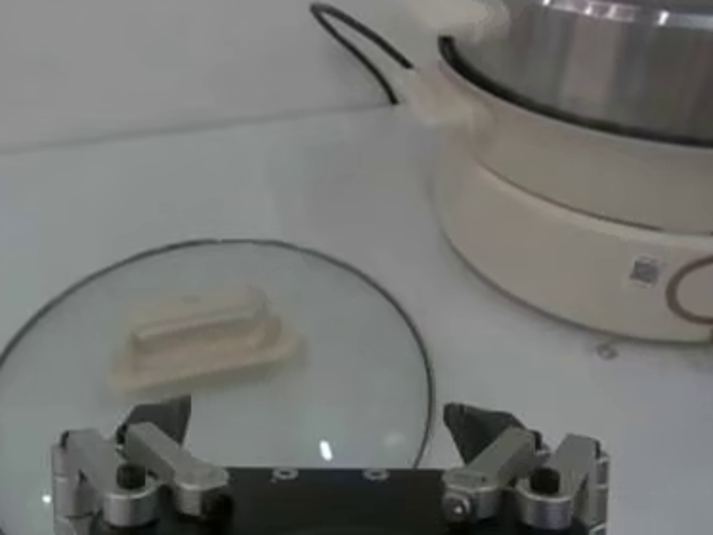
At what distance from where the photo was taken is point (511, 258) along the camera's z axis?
43.6 cm

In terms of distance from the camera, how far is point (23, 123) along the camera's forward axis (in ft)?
2.000

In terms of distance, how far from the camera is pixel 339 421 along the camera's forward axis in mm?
373

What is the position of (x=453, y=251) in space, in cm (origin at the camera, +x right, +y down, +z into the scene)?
(7.4, -1.3, 50.5)

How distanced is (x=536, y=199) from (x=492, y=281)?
0.076 metres

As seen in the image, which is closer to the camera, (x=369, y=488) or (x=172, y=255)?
(x=369, y=488)

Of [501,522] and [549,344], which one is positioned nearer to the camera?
[501,522]

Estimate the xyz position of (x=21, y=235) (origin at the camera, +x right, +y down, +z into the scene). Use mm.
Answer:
(-288, -27, 511)

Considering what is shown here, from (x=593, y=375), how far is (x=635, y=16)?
21.2 cm

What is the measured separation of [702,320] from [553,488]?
28.7 centimetres

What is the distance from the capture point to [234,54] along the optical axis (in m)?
0.620

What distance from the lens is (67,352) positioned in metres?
0.405

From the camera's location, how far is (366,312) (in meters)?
0.440

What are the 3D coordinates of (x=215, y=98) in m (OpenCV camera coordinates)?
(-0.149, -0.177, 0.643)

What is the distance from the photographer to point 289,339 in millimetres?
383

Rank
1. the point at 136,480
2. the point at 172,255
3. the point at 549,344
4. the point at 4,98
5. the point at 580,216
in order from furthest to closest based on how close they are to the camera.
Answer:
the point at 4,98 → the point at 172,255 → the point at 549,344 → the point at 580,216 → the point at 136,480

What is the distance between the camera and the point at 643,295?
39.9cm

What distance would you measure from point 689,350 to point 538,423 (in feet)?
0.402

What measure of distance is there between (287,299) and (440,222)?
15.3 cm

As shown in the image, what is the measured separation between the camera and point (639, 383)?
0.408 m

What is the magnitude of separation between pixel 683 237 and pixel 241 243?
0.300 metres

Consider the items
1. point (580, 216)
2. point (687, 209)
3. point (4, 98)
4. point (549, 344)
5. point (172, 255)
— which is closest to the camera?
point (687, 209)

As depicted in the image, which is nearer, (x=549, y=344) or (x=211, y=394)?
(x=211, y=394)
